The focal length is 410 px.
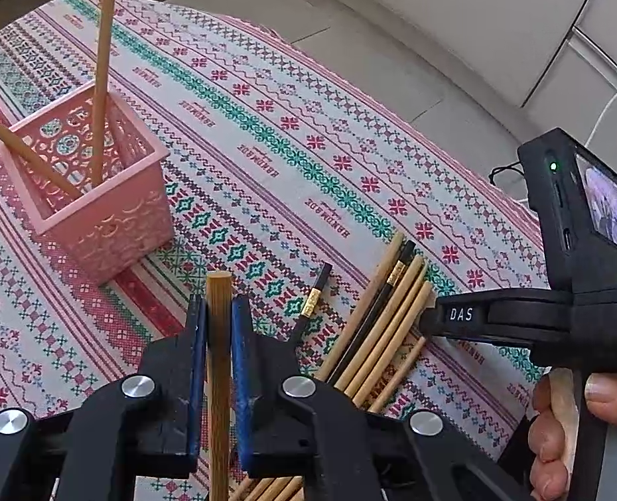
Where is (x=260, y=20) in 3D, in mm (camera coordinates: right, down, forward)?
(-88, -505, 800)

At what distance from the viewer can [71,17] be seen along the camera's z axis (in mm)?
352

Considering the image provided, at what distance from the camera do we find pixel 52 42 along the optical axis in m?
0.330

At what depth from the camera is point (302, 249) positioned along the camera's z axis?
291 millimetres

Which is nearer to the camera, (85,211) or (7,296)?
(85,211)

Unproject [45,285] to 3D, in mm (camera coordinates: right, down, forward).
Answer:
(-180, 28, 242)

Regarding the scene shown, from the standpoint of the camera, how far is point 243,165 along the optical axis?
0.311 meters

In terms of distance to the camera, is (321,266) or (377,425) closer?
(377,425)

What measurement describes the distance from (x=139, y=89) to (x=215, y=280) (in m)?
0.289

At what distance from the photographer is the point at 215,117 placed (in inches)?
12.90

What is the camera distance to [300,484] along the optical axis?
0.223m

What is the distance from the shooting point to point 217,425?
0.126 m

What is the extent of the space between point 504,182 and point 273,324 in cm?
62.5

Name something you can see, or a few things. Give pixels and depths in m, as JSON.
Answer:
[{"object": "bamboo chopstick", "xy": [219, 438], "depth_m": 0.127}, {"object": "pink lattice basket", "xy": [103, 199], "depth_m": 0.177}]

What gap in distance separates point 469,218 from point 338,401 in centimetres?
28.5

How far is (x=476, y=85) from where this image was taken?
76.6 centimetres

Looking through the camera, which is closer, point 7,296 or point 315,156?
point 7,296

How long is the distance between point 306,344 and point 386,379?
0.060 meters
